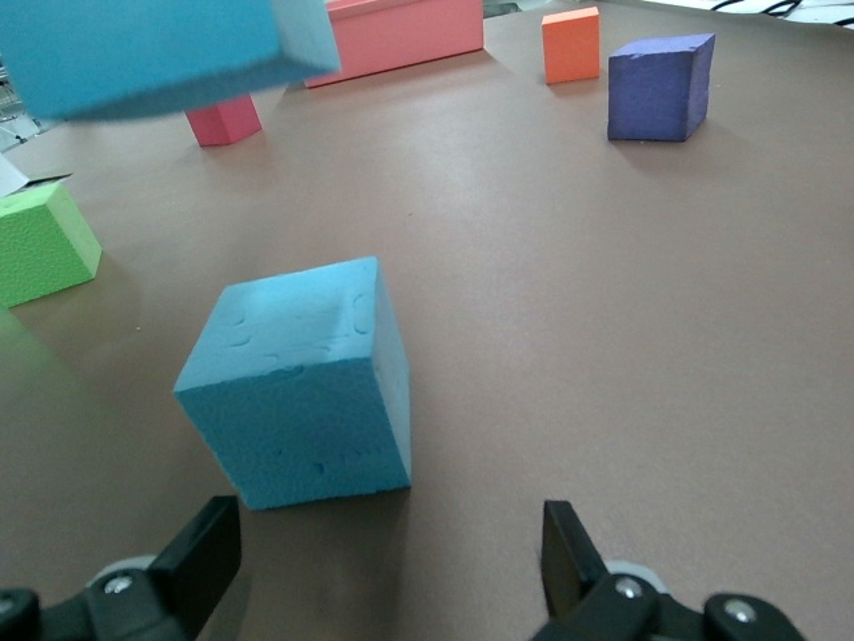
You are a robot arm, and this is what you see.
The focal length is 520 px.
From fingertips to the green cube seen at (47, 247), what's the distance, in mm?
The gap is 351 mm.
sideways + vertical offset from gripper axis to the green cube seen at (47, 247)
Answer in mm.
It's 262 mm left and 89 mm up in the gripper's frame.
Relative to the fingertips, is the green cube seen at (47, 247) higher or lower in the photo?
In the photo, the green cube seen at (47, 247) appears higher than the fingertips.
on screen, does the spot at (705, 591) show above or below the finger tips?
In the image, the spot at (705, 591) is below the finger tips.
